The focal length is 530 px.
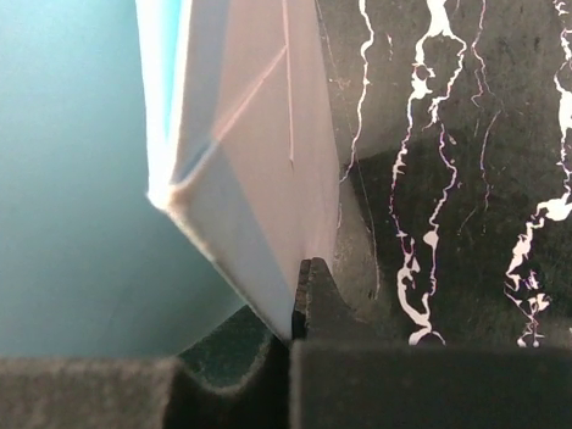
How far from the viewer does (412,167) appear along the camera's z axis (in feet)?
0.798

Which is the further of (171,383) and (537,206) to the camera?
(537,206)

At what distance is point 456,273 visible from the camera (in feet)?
0.765

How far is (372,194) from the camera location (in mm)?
258

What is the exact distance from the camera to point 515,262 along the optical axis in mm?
217

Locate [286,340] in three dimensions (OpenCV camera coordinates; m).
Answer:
(0.000, 0.021, 0.089)

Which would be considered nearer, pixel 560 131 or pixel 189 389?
pixel 189 389

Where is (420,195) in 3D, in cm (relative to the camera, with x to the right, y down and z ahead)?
(6.3, -0.9, 24.2)

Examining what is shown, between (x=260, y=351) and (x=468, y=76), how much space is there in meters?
0.184

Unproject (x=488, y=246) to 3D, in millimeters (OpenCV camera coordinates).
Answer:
(88, 14, 224)

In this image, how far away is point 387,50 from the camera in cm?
24.8

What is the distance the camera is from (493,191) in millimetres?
221

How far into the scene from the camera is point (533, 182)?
0.210 meters

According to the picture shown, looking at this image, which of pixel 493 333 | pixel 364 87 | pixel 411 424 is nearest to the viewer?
pixel 411 424

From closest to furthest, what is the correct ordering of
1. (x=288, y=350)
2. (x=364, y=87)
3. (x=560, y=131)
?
1. (x=288, y=350)
2. (x=560, y=131)
3. (x=364, y=87)

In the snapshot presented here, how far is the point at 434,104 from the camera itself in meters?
0.235

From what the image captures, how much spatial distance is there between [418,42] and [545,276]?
0.118 metres

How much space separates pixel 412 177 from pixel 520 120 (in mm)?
54

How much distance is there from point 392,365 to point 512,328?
210 mm

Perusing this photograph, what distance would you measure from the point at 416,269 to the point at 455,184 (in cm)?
4.4

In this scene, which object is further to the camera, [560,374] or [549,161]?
[549,161]

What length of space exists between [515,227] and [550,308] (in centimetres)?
3.6

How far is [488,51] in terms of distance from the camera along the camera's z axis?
219 millimetres
